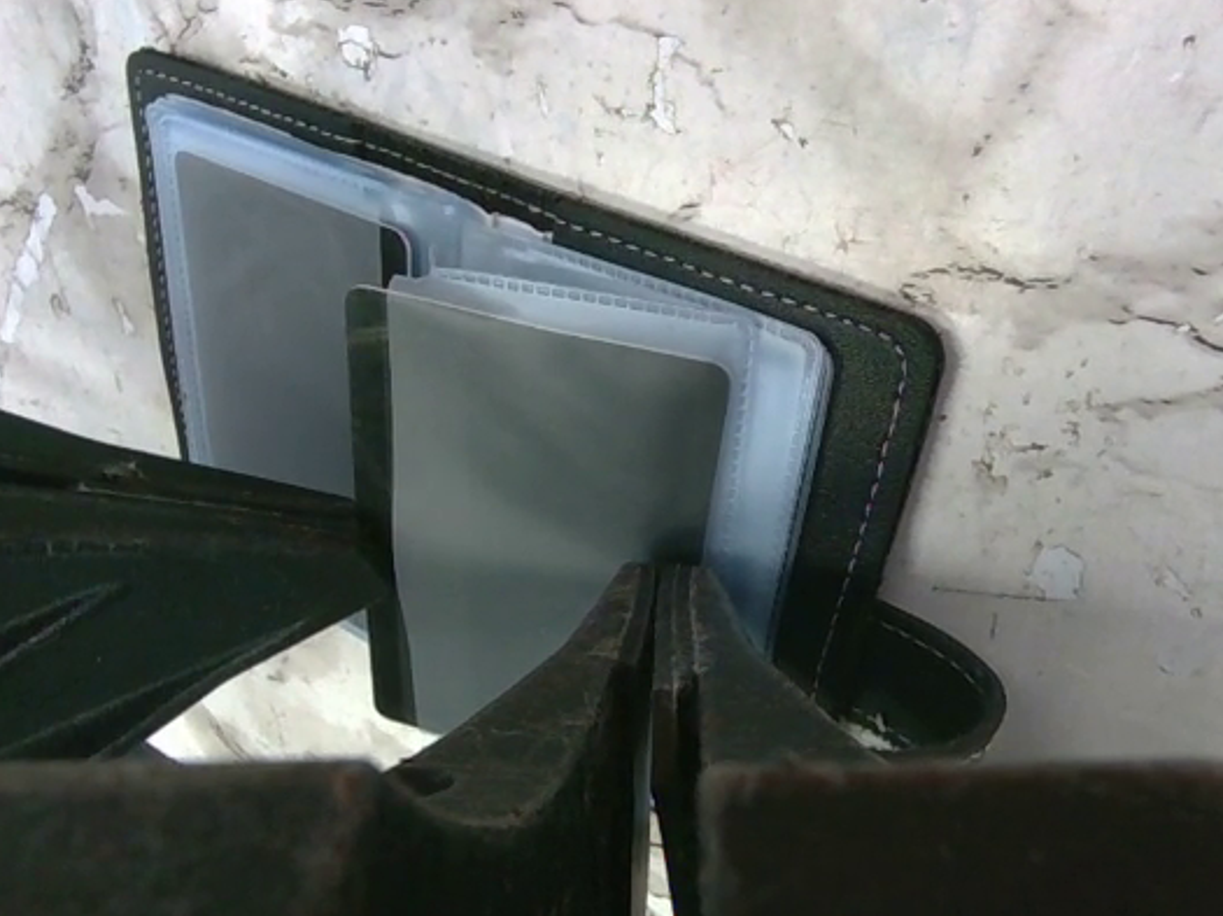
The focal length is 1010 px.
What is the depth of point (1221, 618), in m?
0.116
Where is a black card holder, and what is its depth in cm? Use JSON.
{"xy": [888, 672], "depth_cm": 14.4}
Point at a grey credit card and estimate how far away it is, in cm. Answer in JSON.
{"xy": [536, 469], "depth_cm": 15.5}
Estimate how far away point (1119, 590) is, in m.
0.122
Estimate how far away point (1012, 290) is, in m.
0.115
